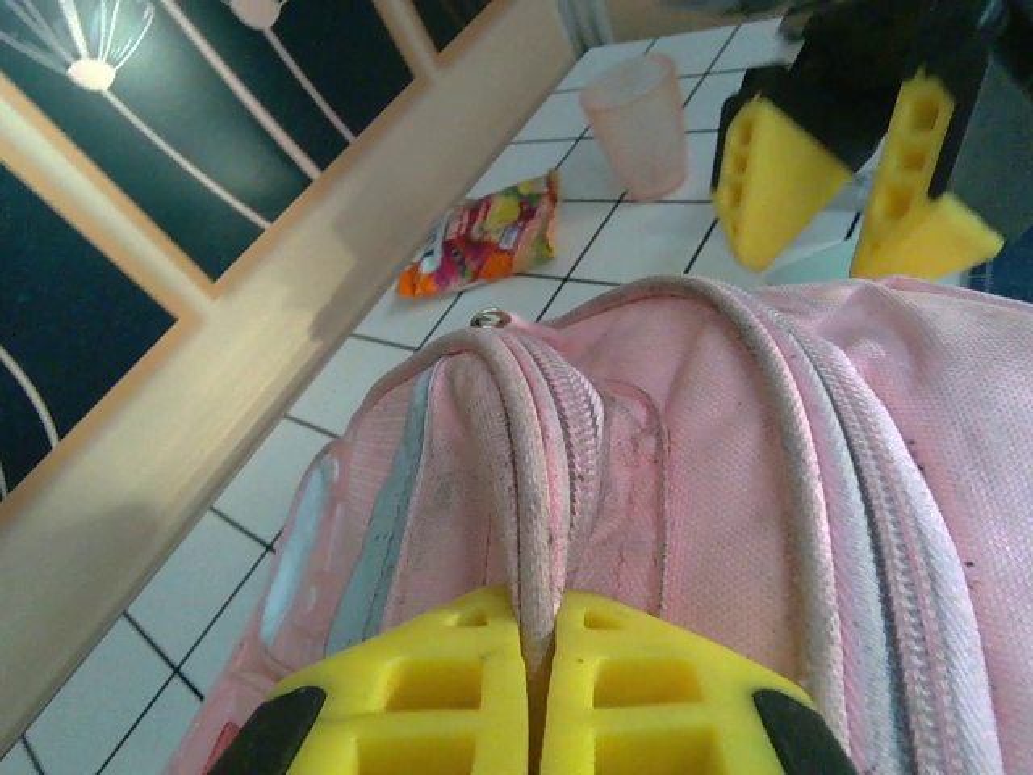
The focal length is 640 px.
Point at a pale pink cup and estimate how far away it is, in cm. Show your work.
Location: (633, 121)
Edge pixels: (620, 62), (667, 194)
Apparent size = √((667 - 620)² + (194 - 62)²) = 140 px
Real size ≈ 11.4 cm
Distance from the camera = focal length × real size / apparent size = 640 × 11.4 / 140 = 52.1 cm
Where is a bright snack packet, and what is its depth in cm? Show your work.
Location: (480, 241)
Edge pixels: (405, 269), (557, 214)
Apparent size = √((557 - 405)² + (269 - 214)²) = 162 px
Real size ≈ 14.6 cm
Distance from the camera = focal length × real size / apparent size = 640 × 14.6 / 162 = 57.7 cm
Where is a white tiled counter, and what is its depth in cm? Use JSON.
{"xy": [646, 242], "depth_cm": 51.8}
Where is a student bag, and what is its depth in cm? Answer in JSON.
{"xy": [759, 486], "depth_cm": 9.0}
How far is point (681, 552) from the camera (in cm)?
9.3
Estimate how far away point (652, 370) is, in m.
0.11
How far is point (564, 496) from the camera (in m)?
0.09
